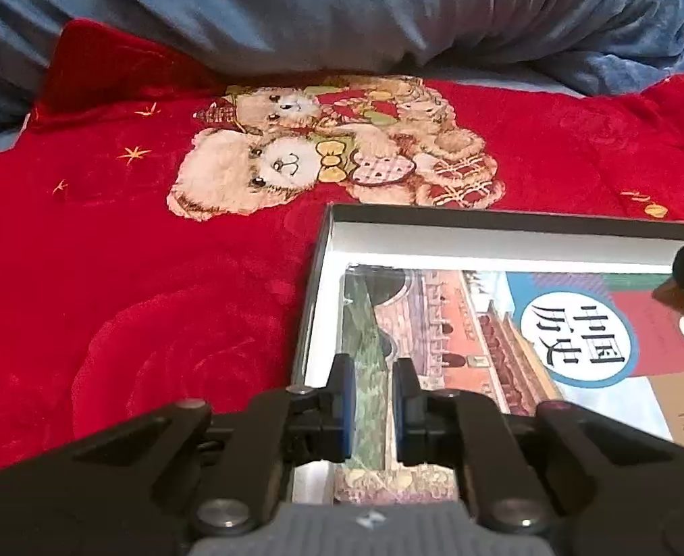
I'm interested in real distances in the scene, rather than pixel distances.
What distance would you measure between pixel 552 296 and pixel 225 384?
0.683 ft

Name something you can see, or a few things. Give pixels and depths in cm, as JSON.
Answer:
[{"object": "history textbook", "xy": [513, 337], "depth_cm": 28.1}, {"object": "red blanket", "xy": [74, 303], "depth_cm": 28.9}, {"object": "shallow open box", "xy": [506, 229], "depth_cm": 32.6}]

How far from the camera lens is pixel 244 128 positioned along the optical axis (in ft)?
1.58

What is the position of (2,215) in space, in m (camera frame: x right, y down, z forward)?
(-0.287, -0.047, 0.352)

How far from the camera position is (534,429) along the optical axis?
0.09 meters

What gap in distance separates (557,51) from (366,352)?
0.60 metres

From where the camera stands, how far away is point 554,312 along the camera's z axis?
0.30 meters

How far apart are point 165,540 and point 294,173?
390 millimetres

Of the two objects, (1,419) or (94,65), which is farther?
(94,65)

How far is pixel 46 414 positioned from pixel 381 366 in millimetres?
182

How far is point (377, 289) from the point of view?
31.0cm

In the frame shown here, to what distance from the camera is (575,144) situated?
0.49 metres

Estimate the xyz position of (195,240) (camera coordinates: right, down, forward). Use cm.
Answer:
(-10.5, -2.6, 35.0)

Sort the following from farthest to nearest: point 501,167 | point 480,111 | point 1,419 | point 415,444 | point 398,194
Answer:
point 480,111 > point 501,167 > point 398,194 > point 1,419 > point 415,444

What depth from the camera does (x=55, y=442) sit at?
213 mm

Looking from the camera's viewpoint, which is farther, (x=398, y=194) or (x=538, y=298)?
(x=398, y=194)

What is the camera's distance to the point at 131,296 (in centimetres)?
30.0

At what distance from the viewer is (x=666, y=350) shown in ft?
0.88
